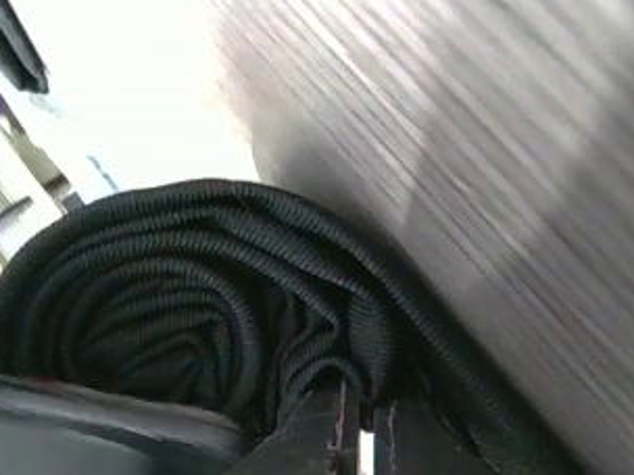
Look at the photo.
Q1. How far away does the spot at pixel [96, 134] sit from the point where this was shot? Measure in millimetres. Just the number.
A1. 384

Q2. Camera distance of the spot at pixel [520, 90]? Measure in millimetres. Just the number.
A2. 65

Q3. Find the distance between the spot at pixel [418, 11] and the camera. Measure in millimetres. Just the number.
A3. 71

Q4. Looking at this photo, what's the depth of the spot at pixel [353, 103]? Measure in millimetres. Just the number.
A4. 96

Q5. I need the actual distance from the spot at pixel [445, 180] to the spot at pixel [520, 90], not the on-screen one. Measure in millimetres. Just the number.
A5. 24

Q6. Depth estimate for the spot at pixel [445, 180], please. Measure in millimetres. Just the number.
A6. 88

